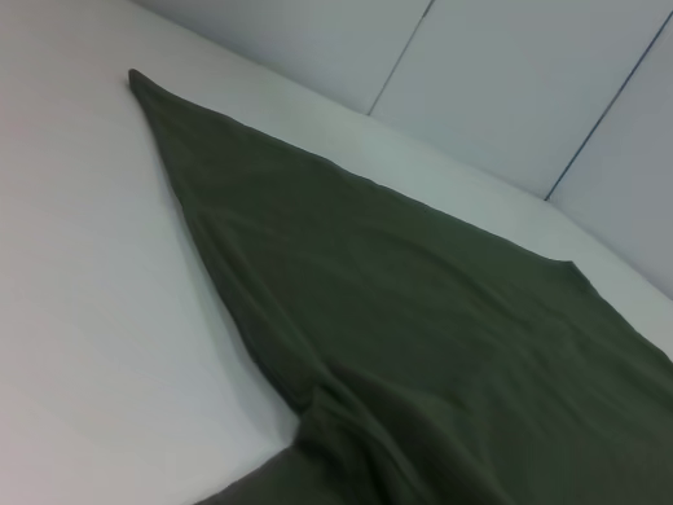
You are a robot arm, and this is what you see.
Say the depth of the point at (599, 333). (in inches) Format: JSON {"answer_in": 27.2}
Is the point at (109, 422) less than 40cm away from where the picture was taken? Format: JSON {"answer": true}
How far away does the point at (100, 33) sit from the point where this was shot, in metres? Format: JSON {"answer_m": 0.723}
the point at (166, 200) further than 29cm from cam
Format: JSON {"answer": true}
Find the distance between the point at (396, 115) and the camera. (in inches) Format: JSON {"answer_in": 44.7}
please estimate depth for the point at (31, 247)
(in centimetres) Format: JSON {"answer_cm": 32.1}
